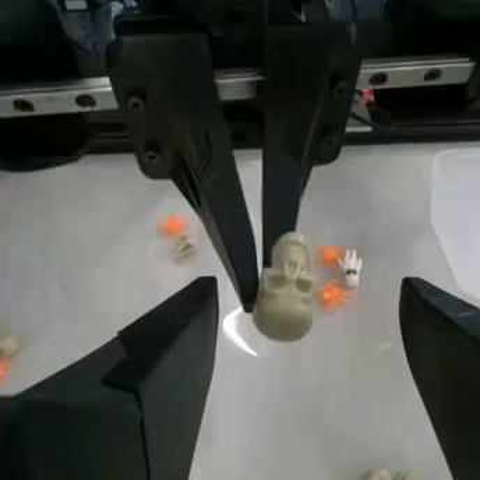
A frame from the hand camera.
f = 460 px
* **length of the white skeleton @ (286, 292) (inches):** 1
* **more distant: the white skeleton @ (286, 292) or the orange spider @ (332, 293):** orange spider
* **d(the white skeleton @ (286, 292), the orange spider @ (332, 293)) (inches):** 11
